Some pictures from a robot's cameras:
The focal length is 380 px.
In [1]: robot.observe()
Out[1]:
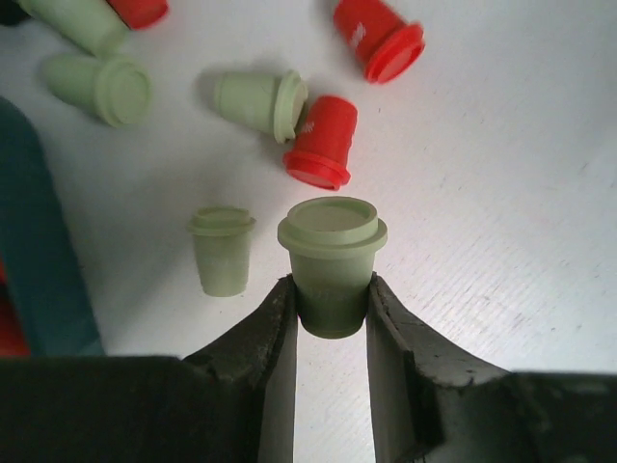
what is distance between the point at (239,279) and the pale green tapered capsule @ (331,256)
9.7 centimetres.
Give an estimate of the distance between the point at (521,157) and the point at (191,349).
22.2 centimetres.
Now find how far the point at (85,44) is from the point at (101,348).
16.2 centimetres.
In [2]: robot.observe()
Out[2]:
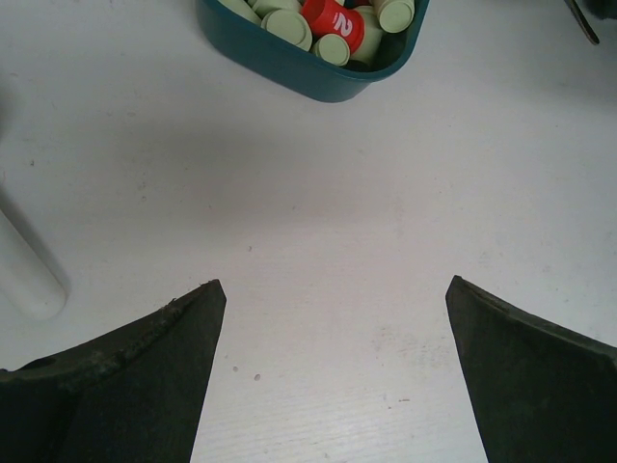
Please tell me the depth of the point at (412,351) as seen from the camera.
30.5 centimetres.
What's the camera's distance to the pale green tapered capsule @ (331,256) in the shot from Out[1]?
11.2 centimetres.
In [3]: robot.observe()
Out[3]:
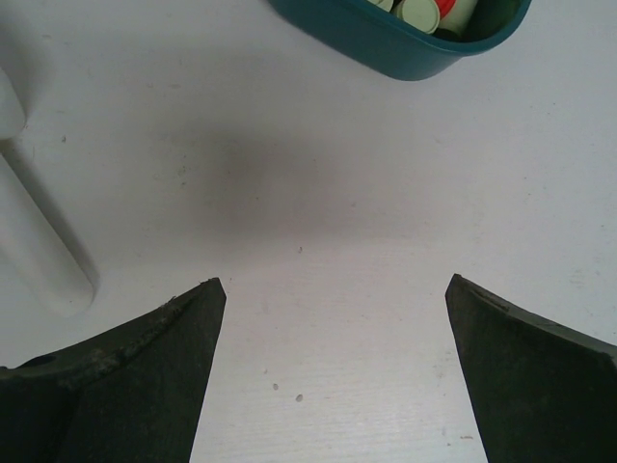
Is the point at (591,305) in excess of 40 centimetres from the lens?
No.
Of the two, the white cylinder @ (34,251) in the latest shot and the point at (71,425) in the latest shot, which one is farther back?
The white cylinder @ (34,251) in the latest shot.
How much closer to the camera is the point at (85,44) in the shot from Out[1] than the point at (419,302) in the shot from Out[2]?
12.3 centimetres.
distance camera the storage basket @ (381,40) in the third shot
20.9 centimetres.
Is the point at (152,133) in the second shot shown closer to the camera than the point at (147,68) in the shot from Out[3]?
No.
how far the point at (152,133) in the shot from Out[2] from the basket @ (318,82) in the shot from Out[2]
12.2 centimetres.
